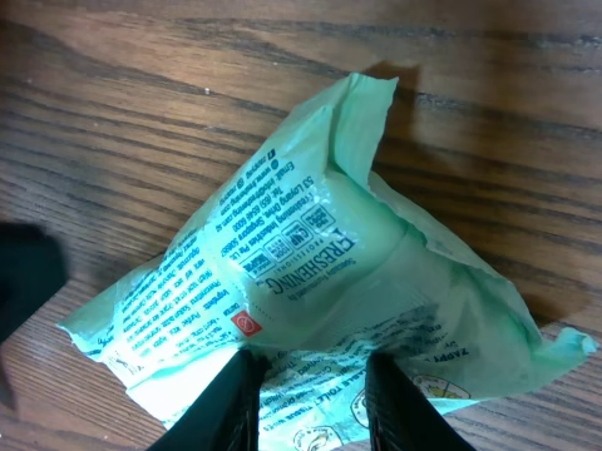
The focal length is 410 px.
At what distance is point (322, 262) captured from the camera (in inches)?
2.75

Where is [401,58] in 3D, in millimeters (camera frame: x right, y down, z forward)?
(20, -34, 80)

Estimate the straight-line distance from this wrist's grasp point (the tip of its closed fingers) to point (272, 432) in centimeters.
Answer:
2.2

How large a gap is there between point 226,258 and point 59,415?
0.545ft

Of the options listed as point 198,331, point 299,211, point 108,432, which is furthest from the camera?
point 108,432

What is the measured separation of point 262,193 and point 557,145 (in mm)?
57

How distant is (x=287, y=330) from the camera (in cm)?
7.9

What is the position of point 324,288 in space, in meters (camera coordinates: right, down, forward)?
(0.004, 0.011, 0.072)

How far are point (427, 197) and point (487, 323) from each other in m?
0.030

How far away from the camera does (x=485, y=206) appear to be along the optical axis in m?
0.085

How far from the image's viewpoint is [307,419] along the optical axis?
0.316 feet

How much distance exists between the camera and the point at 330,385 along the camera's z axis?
8.9cm

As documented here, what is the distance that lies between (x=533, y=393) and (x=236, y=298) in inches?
3.06

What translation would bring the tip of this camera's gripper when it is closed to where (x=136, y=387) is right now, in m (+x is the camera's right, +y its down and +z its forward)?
(-0.048, 0.007, 0.012)

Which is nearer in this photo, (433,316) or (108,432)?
(433,316)

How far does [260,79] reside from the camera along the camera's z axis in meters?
0.093

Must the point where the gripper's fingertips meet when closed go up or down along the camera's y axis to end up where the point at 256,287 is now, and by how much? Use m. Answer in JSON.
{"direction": "up", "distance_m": 0.023}

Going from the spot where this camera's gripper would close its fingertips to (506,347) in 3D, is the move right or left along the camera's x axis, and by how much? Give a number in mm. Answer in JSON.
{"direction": "right", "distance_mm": 33}

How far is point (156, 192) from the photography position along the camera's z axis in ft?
0.383

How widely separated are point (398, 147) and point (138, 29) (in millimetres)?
68

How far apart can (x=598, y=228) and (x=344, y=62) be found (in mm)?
62

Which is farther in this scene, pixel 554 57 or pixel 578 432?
pixel 578 432

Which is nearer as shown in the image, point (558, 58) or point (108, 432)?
point (558, 58)

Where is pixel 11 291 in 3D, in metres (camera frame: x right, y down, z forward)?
(-0.071, 0.016, 0.104)

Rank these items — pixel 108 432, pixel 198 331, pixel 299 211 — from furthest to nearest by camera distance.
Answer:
pixel 108 432 > pixel 198 331 > pixel 299 211

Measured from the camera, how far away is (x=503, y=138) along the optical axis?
0.079 metres

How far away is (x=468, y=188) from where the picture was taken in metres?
0.085
